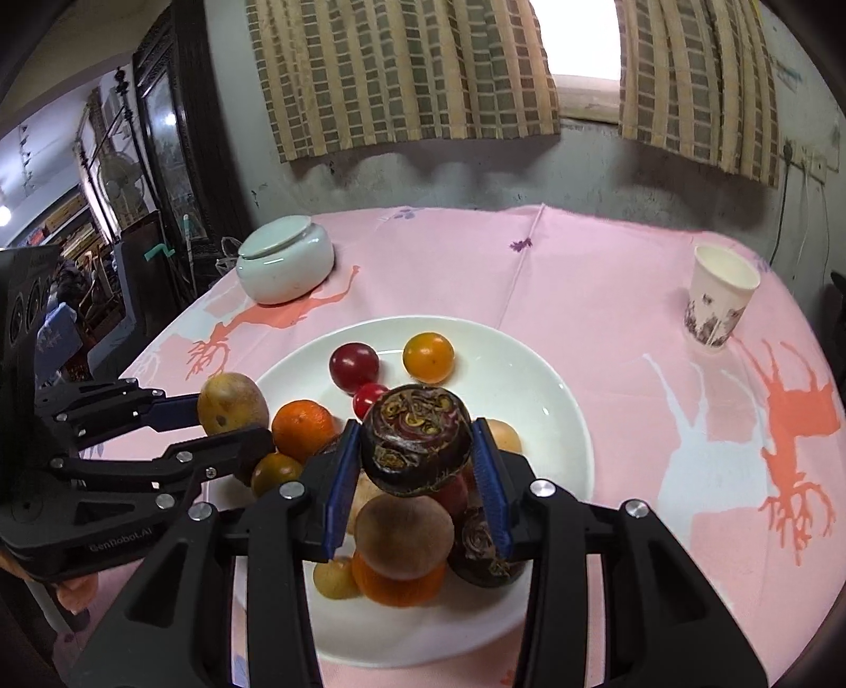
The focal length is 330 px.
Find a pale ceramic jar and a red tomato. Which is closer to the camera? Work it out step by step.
Pale ceramic jar: pixel (289, 254), depth ≈ 36.1 cm
Red tomato: pixel (353, 364), depth ≈ 24.0 cm
Comparison: 24.0 < 36.1
Closer: red tomato
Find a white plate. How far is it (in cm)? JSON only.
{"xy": [500, 378], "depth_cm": 23.1}
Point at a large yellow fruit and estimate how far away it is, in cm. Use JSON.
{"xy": [230, 402], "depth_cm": 13.3}
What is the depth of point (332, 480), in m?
0.082
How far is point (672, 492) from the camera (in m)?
0.147
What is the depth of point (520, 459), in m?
0.091
